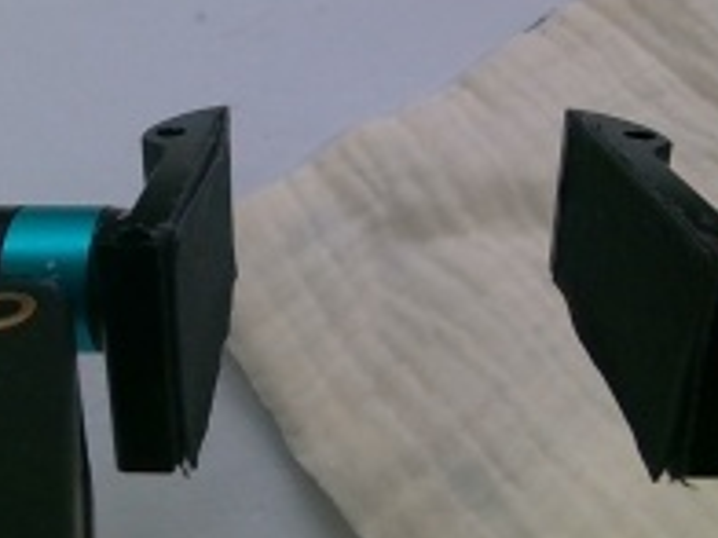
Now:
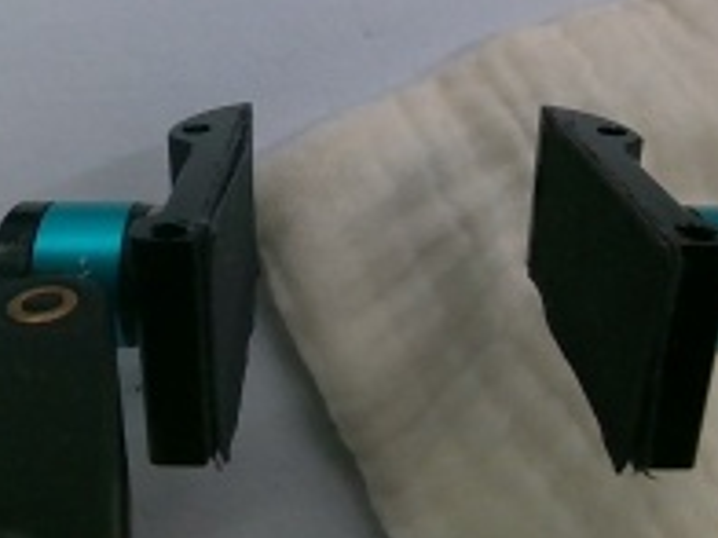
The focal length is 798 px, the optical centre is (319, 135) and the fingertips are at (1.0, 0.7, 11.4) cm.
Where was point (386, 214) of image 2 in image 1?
[281, 255]
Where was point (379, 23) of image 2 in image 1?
[273, 129]
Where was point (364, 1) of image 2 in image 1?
[258, 113]
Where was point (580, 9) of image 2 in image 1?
[410, 102]
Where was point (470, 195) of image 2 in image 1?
[339, 239]
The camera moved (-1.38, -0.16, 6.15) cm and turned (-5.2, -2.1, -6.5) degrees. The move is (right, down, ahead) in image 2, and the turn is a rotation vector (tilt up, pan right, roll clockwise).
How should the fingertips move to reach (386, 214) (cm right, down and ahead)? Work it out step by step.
In image 1: (281, 255)
Lens distortion: small
Without the rotation = (281, 255) rotated by (5.2, 2.1, 6.5) degrees = (301, 178)
Parallax in x = 301 - 386 = -85 px
Pixels from centre = 301 - 319 = -18 px
Depth = (focal length × move right - pixels from centre × move ahead) / parallax = (798 × (-1.38) - (-18) × 6.15) / (-85) = (-1101.24 - (-110.7)) / (-85) = -990.54 / (-85) = 11.7 cm
Right of the camera = (x - centre x) × depth / focal length = (386 - 319) × 11.7 / 798 = 1.0 cm
Down from the camera = (y - centre y) × depth / focal length = (214 - 135) × 11.7 / 798 = 1.2 cm
Offset = (right, down, depth) - fingertips = (1.0, 1.2, 11.7) - (1.0, 0.7, 11.4) = (0.0, 0.5, 0.3) cm
Would closing now pinch that exact spot? yes
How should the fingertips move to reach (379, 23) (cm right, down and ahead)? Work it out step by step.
In image 1: (273, 129)
Lens distortion: small
Without the rotation = (273, 129) rotated by (5.2, 2.1, 6.5) degrees = (307, 53)
Parallax in x = 307 - 379 = -72 px
Pixels from centre = 307 - 319 = -12 px
Depth = (focal length × move right - pixels from centre × move ahead) / parallax = (798 × (-1.38) - (-12) × 6.15) / (-72) = (-1101.24 - (-73.8)) / (-72) = -1027.44 / (-72) = 14.3 cm
Right of the camera = (x - centre x) × depth / focal length = (379 - 319) × 14.3 / 798 = 1.1 cm
Down from the camera = (y - centre y) × depth / focal length = (23 - 135) × 14.3 / 798 = -2.0 cm
Offset = (right, down, depth) - fingertips = (1.1, -2.0, 14.3) - (1.0, 0.7, 11.4) = (0.1, -2.7, 2.9) cm
Would closing now pinch that exact spot? no
